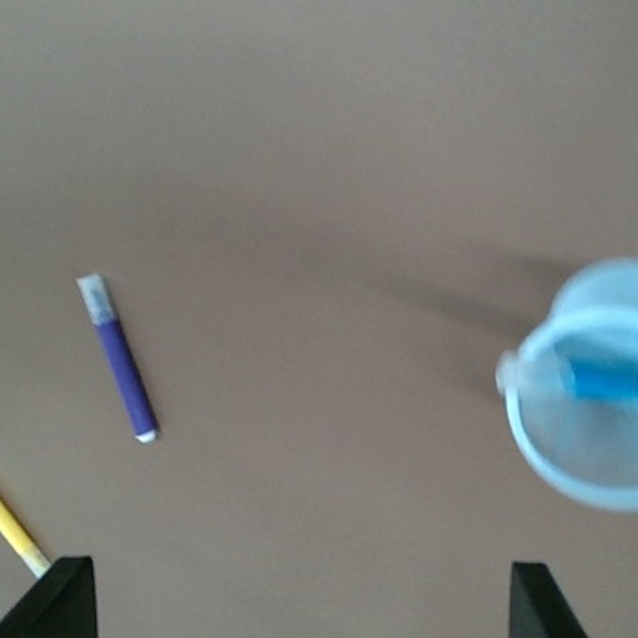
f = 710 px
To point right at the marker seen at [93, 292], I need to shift 178 mm to the left and 40 mm up.
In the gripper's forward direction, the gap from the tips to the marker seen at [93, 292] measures 361 mm.
